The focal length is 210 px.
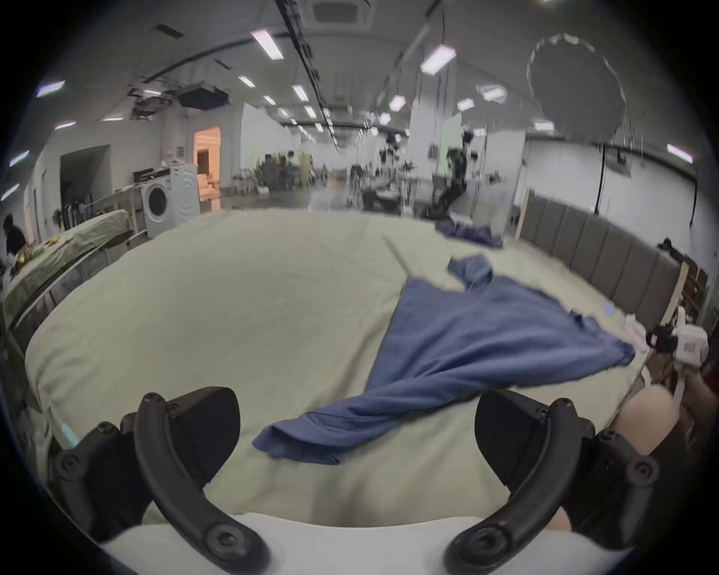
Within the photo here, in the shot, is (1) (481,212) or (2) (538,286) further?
(1) (481,212)

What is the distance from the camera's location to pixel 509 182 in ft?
7.461

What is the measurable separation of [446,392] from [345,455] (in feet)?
0.383

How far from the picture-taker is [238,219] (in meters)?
0.778

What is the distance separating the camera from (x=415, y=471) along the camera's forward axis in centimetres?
13.3

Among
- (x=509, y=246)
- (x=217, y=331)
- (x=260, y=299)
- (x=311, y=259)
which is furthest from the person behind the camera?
(x=509, y=246)

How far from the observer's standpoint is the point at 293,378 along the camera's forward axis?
0.676 ft

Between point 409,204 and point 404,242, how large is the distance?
3827 mm

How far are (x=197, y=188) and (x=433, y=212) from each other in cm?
317.3

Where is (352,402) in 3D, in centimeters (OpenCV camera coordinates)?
(-0.6, 10.2, 17.2)

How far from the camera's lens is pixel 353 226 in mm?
793

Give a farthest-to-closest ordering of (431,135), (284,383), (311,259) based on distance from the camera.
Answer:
(431,135) > (311,259) > (284,383)

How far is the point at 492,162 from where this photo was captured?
2599 millimetres

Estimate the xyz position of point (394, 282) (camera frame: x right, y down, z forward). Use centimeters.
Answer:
(7.0, -1.3, 42.3)

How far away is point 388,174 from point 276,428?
4.429 m

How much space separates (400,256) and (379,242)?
118 mm

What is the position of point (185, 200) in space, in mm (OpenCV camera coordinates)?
(-2126, -1085, 1881)

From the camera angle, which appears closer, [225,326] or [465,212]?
[225,326]

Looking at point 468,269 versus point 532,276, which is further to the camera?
point 532,276

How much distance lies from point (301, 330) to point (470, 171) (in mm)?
2892

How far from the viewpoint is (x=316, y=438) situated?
0.465ft

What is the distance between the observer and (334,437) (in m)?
0.146

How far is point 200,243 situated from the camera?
528 mm
